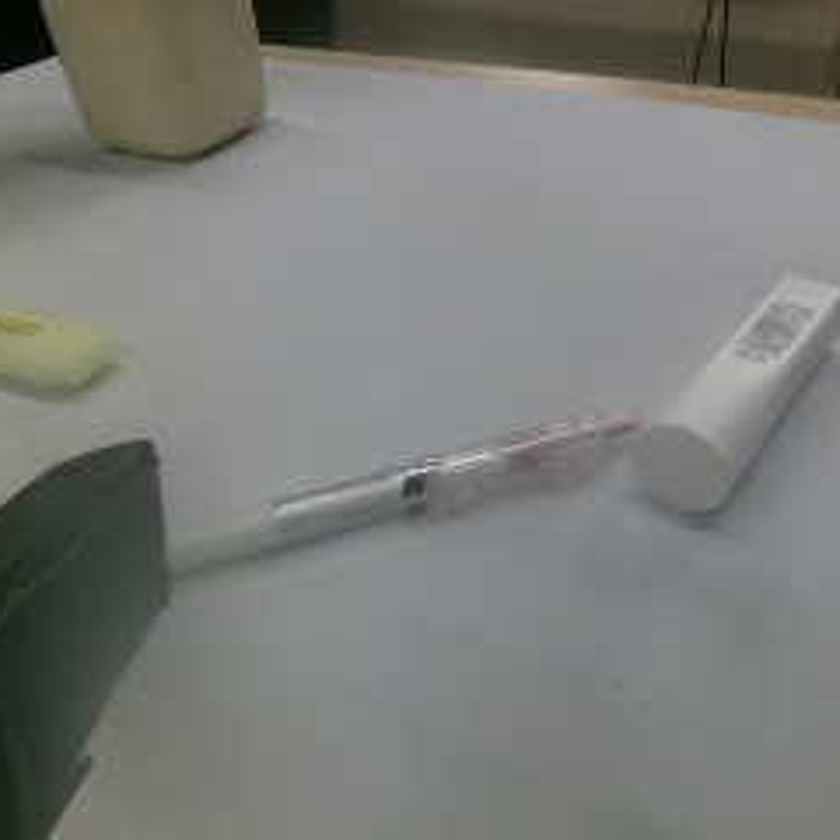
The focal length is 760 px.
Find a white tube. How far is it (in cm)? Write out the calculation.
Location: (747, 386)
Opposite edges: (705, 365), (782, 419)
Span in the image = sqrt((782 - 705)**2 + (419 - 365)**2) = 94 px
Real span ~ 2.4 cm
Distance = focal length * real span / span in the image = 760 * 2.4 / 94 = 19.4 cm
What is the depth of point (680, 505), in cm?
18.2
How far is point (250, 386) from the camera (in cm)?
23.6
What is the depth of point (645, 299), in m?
0.258
